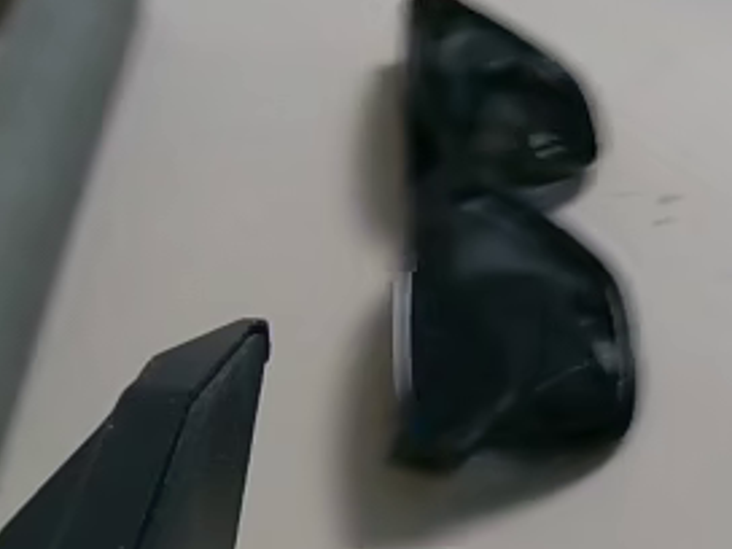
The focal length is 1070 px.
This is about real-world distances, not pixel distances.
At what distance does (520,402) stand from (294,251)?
0.08 metres

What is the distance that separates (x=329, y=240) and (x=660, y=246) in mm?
87

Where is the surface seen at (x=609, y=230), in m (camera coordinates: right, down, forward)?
(0.066, -0.012, 0.281)

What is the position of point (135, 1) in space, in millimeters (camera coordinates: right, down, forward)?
(-69, -82, 333)

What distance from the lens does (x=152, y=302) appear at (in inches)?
10.42

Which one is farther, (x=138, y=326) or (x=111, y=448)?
(x=138, y=326)

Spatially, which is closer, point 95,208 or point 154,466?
point 154,466

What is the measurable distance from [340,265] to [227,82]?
0.08 metres

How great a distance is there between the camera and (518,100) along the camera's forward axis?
29.4 centimetres

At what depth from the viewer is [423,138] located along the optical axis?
28.4 centimetres

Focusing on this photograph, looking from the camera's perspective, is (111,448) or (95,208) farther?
(95,208)

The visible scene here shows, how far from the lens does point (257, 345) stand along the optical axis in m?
0.12

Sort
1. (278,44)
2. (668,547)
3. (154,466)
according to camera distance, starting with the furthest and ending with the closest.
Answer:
(278,44) > (668,547) > (154,466)

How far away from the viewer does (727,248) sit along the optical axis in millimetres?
276

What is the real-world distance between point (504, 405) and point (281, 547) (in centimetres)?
5.5

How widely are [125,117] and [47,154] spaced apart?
0.158 ft

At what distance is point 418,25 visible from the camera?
308 mm

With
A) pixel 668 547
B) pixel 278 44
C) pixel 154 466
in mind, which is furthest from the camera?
pixel 278 44

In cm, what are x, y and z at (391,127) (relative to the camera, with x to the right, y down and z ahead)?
(0.8, -4.2, 30.9)

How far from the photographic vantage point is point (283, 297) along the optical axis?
265 mm

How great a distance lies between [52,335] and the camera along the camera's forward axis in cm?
25.8

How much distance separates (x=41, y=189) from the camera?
262mm

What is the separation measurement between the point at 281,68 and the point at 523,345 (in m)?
0.14
